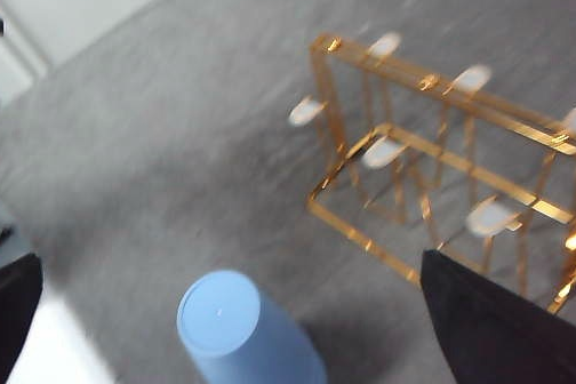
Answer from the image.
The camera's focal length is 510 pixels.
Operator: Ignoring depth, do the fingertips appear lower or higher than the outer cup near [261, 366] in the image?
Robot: Higher
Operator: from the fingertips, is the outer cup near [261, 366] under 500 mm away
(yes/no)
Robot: Yes
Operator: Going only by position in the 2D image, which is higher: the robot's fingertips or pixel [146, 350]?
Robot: The robot's fingertips
